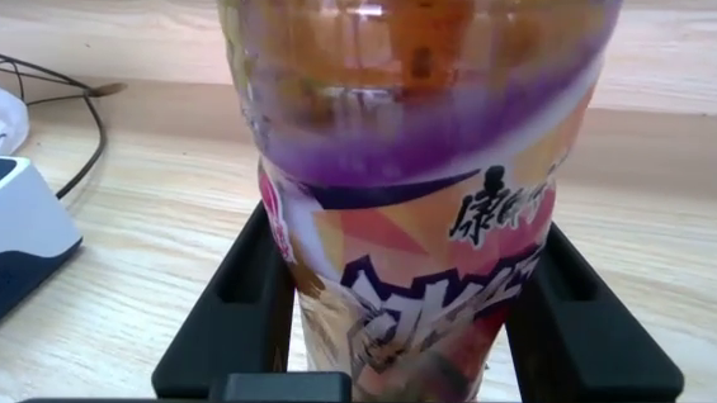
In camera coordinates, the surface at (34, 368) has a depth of 210 mm.
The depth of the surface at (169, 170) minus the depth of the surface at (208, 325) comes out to 279 mm.
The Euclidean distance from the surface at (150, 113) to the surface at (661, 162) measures 487 mm.
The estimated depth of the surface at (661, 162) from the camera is 302 mm.
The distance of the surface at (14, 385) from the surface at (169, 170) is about 191 mm.
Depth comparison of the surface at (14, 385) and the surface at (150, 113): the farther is the surface at (150, 113).
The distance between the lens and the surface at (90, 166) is 365 mm.
